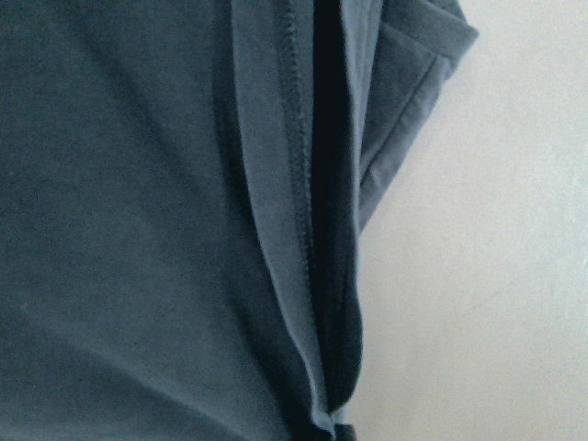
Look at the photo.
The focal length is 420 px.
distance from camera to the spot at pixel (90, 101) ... 151mm.
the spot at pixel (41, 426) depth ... 146mm.
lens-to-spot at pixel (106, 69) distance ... 151mm.
